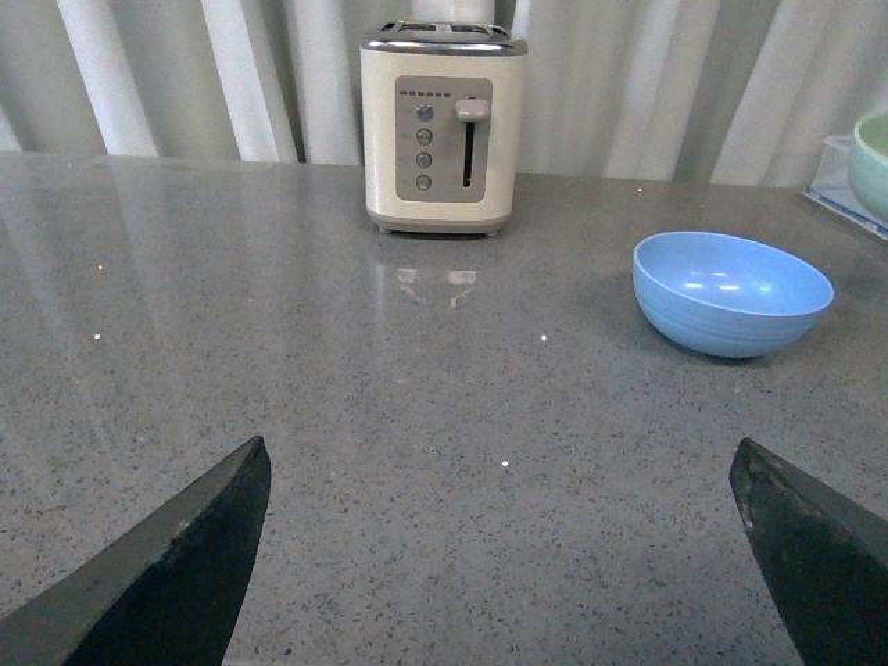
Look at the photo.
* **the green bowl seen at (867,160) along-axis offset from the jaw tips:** 0.334 m
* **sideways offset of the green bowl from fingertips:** Right by 0.300 m
